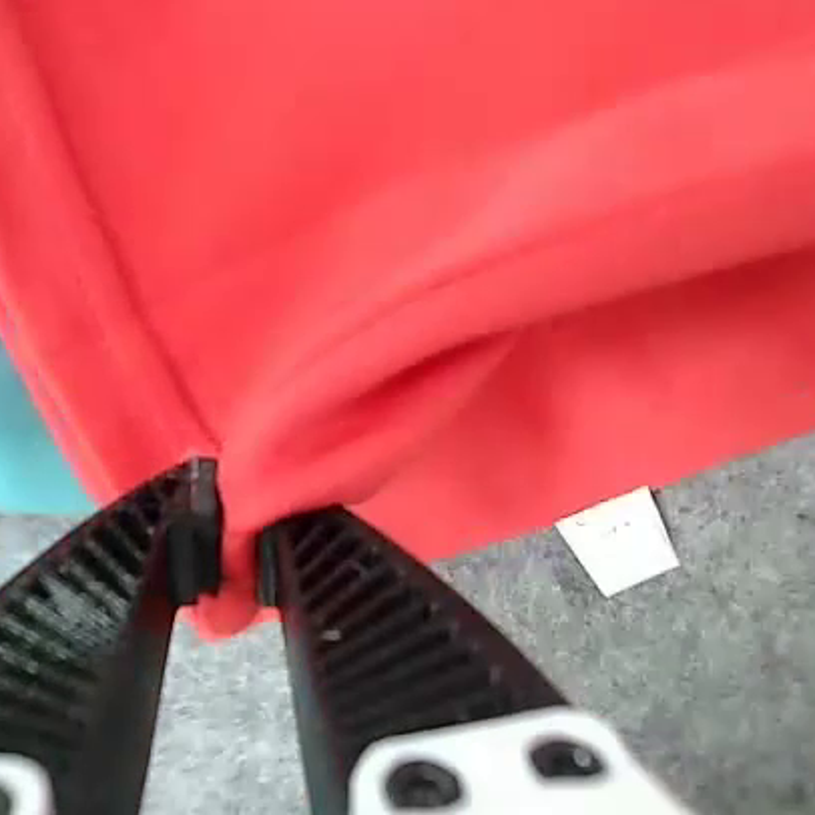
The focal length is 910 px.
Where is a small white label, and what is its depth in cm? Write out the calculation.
Location: (617, 540)
Edges: (579, 562), (667, 522)
Size in pixels = √((667 − 579)² + (562 − 522)²) = 97 px
Real size ≈ 1.7 cm
Distance = focal length × real size ÷ size in pixels = 910 × 1.7 ÷ 97 = 15.9 cm
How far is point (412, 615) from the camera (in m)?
0.093
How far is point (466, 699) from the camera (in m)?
0.082
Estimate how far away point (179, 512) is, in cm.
11.2
